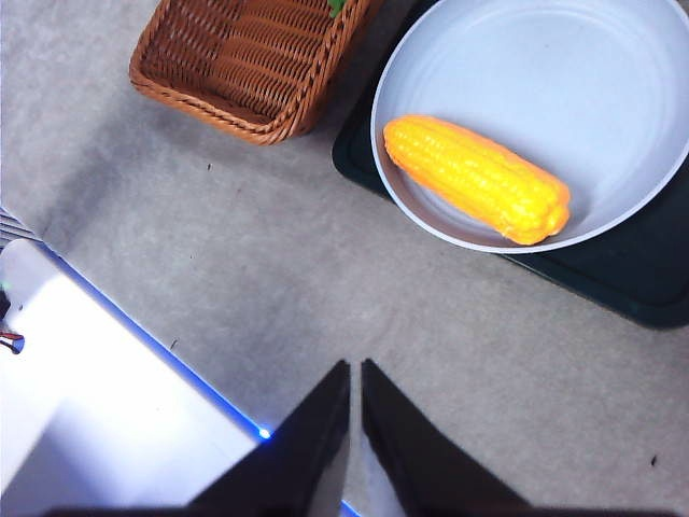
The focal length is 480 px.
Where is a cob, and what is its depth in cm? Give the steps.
Position in the image: (474, 178)
Endpoints: (386, 124), (563, 226)
Size in the image = √((563 − 386)² + (226 − 124)²) = 204 px
Real size ≈ 13.6 cm
Distance = focal length × real size ÷ size in the image = 480 × 13.6 ÷ 204 = 32.0 cm
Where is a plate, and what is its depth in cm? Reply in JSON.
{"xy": [603, 65], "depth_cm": 31.7}
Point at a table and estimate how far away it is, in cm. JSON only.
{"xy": [216, 248], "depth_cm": 41.5}
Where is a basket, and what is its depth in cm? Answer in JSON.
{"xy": [253, 59], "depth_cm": 44.1}
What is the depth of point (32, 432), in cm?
44.9
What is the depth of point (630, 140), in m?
0.30
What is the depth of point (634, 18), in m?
0.31
